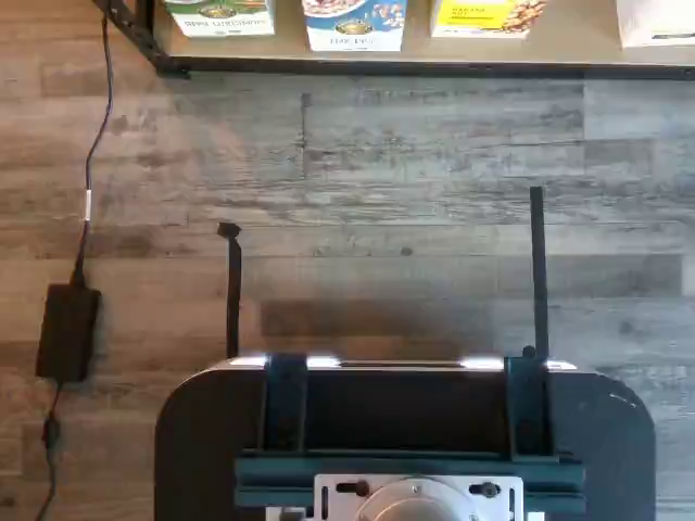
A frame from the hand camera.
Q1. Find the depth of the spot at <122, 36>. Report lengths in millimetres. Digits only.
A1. 1003

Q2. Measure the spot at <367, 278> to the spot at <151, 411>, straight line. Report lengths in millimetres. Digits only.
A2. 384

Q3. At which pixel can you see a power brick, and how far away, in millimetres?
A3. <68, 331>, 985 mm

